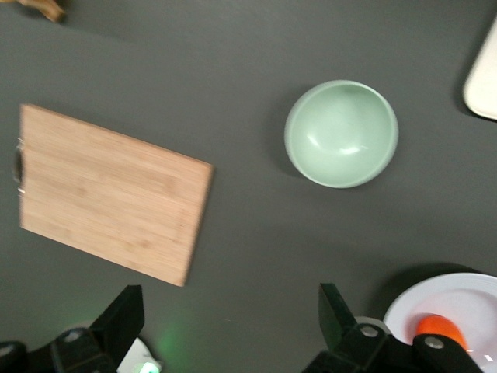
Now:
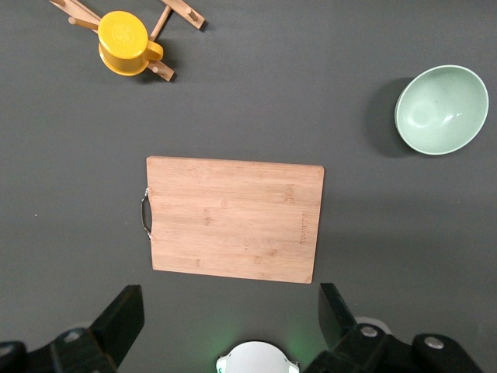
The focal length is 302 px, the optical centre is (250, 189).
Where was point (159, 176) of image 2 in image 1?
[35, 130]
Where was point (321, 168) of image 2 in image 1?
[208, 166]
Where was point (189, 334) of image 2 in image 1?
[55, 303]
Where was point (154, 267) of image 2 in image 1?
[24, 226]
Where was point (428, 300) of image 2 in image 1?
[301, 336]
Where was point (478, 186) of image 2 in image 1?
[378, 231]
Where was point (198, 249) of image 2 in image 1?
[69, 219]
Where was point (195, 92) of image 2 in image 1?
[84, 42]
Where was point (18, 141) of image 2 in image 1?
out of view
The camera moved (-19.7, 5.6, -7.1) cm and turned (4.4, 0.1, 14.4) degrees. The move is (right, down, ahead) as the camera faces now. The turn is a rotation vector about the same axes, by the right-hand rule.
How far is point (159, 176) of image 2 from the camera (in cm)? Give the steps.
In image 1: (35, 130)
Lens distortion: small
Without the rotation = (35, 130) rotated by (-4.4, -0.1, -14.4) degrees = (30, 208)
Disparity in x = 30 - 159 = -129 px
Pixels from centre = 30 - 250 = -220 px
Depth = (focal length * move right - pixels from centre * move ahead) / disparity = (302 * (-19.7) - (-220) * (-7.1)) / (-129) = (-5949.4 - 1562) / (-129) = -7511.4 / (-129) = 58.2 cm
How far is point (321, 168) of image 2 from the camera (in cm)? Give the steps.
In image 1: (208, 166)
Lens distortion: small
Without the rotation = (208, 166) rotated by (-4.4, -0.1, -14.4) degrees = (206, 200)
Disparity in x = 206 - 321 = -115 px
Pixels from centre = 206 - 250 = -44 px
Depth = (focal length * move right - pixels from centre * move ahead) / disparity = (302 * (-19.7) - (-44) * (-7.1)) / (-115) = (-5949.4 - 312.4) / (-115) = -6261.8 / (-115) = 54.5 cm
